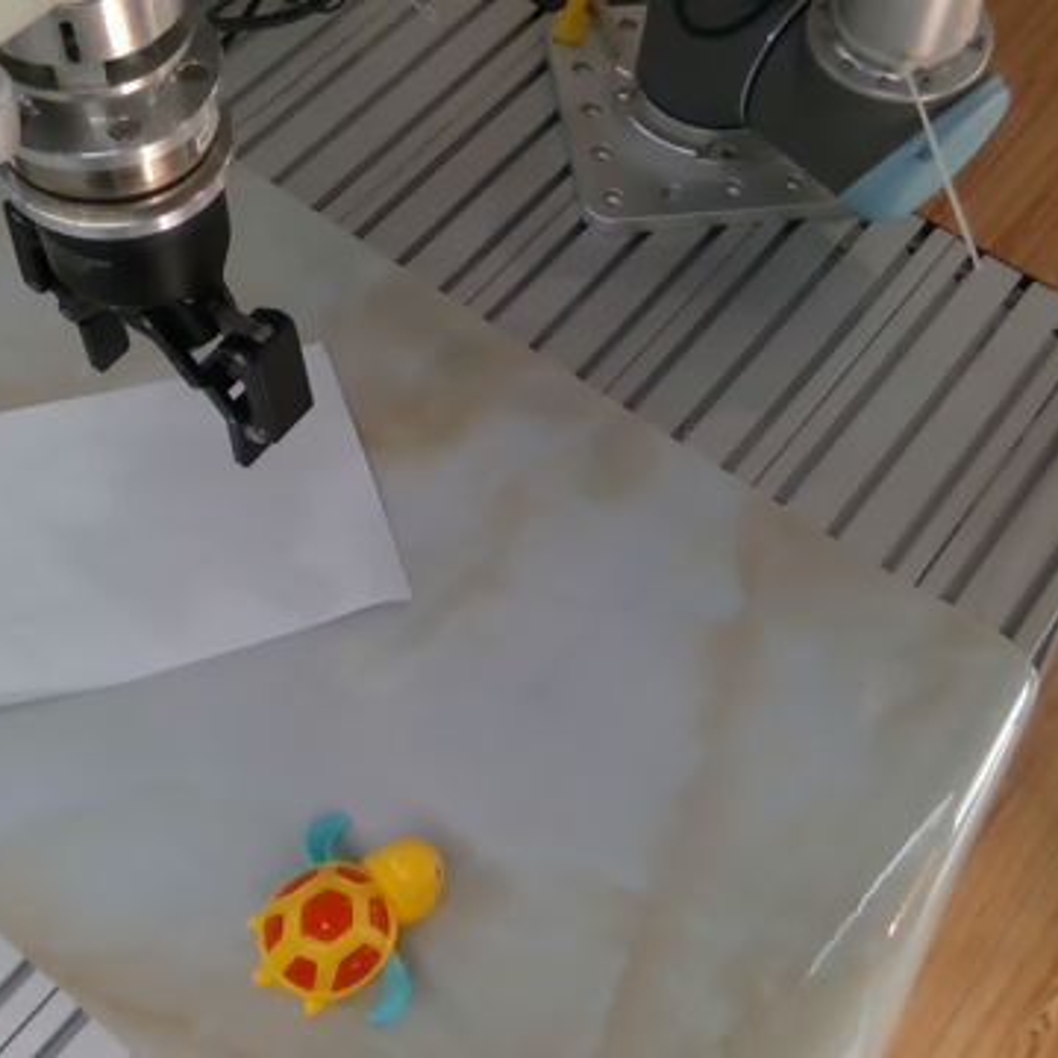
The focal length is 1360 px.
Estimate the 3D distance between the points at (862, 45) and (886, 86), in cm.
2.9
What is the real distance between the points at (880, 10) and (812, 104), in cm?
9.4
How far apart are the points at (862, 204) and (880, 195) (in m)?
0.020
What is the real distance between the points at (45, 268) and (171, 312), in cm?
9.1
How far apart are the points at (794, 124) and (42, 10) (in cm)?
61.1
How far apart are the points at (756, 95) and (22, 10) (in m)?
0.616
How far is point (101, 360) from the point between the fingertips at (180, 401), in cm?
4.4
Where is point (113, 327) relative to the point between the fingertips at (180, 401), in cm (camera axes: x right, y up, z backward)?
-3.2, 3.5, 0.3
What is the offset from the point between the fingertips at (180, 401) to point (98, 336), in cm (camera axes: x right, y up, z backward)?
-3.7, 3.0, 0.8
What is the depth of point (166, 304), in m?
0.554
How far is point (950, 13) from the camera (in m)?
0.776
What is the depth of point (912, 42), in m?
0.797
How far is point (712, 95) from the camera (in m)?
0.957
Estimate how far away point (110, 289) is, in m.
0.523
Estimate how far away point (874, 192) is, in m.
0.879
